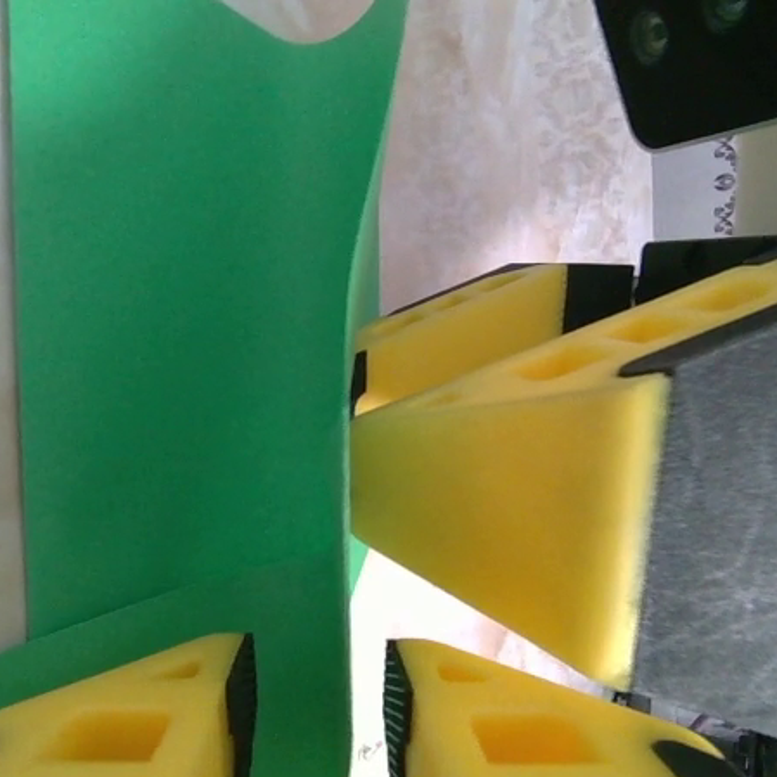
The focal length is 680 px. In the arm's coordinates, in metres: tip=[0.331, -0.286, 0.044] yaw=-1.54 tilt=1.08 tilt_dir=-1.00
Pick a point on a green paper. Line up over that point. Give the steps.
Green paper: at (33, 670)
Spot straight below the gripper: (172, 636)
Offset right in the picture ≈ -0.026 m
Offset up in the picture ≈ 0.003 m
Picture right, in the arm's axes = (cos(yaw), sin(yaw)) = (cos(-1.54), sin(-1.54)) = (0.031, -1.000)
Picture up, in the arm's axes = (-sin(yaw), cos(yaw)) = (1.000, 0.031)
Move = offset right * picture right + offset up * picture up = -0.026 * (0.031, -1.000) + 0.003 * (1.000, 0.031) = (0.002, 0.026) m
New position = tip + move = (0.331, -0.286) + (0.002, 0.026) = (0.333, -0.260) m
Length of the move = sqrt(0.002^2 + 0.026^2) = 0.026 m
Already lined up (within 0.02 m)? 0.026 >= 0.02, so no
